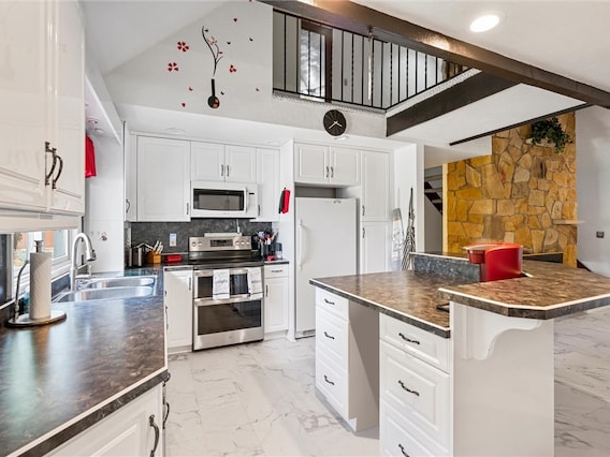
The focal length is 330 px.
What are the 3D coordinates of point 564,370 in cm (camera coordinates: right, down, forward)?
(240, 132, 303)

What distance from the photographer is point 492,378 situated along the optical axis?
1.51m

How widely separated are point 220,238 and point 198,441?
2.33m

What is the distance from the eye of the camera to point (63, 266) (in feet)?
8.36

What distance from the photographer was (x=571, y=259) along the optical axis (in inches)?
216

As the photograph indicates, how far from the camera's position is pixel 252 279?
357 cm

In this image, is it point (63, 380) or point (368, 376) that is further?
point (368, 376)

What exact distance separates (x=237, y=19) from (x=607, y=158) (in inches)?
248

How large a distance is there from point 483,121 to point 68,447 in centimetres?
389

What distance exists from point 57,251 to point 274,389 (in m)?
2.04

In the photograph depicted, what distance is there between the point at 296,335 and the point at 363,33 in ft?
9.94

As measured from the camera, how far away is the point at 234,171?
3.82m

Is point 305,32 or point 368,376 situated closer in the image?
point 368,376

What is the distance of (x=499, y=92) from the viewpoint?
2653mm

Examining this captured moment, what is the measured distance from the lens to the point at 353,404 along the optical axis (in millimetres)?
2062

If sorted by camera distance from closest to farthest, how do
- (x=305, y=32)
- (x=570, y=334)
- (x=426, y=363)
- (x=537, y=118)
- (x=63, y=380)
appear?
(x=63, y=380) → (x=426, y=363) → (x=537, y=118) → (x=570, y=334) → (x=305, y=32)

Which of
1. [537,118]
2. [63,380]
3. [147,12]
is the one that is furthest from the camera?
[537,118]

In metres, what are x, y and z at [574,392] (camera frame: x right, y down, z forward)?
(2.17, 1.32, 2.64)

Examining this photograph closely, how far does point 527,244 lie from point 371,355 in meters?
4.29

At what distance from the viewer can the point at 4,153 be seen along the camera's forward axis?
0.77m

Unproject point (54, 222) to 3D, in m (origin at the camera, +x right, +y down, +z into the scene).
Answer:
(-0.86, -0.02, 1.13)

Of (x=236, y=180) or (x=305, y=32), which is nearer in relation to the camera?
(x=236, y=180)

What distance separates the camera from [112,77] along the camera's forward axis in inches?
101
